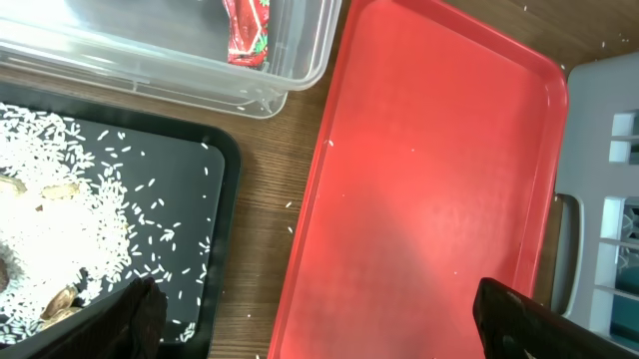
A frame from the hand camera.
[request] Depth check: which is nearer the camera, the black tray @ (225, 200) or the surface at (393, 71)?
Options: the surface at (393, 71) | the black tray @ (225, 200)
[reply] the black tray @ (225, 200)
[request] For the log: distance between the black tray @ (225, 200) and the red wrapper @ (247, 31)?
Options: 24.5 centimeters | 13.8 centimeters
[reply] 13.8 centimeters
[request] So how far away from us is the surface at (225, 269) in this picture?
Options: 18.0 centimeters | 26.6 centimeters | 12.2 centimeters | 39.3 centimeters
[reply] 26.6 centimeters
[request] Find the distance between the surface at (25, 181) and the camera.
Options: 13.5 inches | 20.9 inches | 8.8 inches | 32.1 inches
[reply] 8.8 inches
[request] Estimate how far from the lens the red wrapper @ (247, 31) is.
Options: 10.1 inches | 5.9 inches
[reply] 10.1 inches
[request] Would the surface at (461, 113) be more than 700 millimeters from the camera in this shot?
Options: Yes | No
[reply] No
